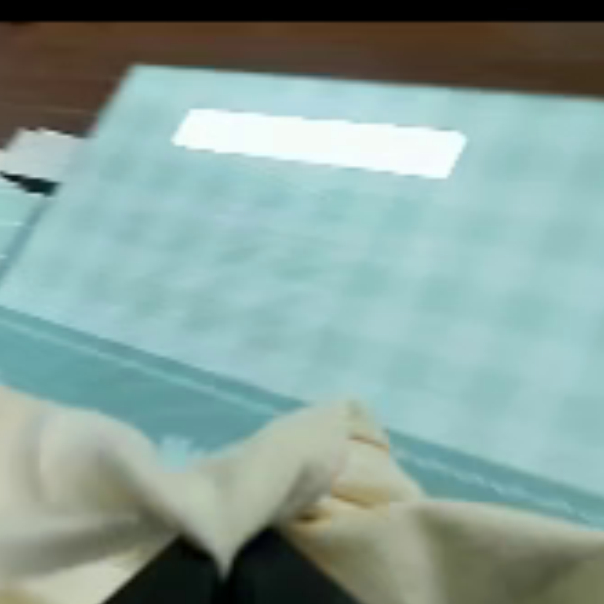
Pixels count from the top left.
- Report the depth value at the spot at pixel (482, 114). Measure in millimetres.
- Roughly 878 millimetres from the viewpoint.
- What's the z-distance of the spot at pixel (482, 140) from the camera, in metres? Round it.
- Depth: 0.86 metres.
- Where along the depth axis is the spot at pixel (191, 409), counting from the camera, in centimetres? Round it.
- It's 82 centimetres away.
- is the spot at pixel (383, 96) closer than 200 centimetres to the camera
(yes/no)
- yes
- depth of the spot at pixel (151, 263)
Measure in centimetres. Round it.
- That's 94 centimetres.
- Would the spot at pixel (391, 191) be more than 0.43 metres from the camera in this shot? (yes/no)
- yes
